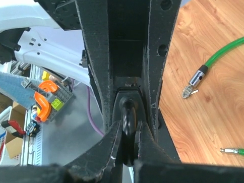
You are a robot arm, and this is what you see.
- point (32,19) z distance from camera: 32.6 cm
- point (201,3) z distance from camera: 64.4 cm
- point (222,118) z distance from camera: 44.2 cm
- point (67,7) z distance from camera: 26.5 cm
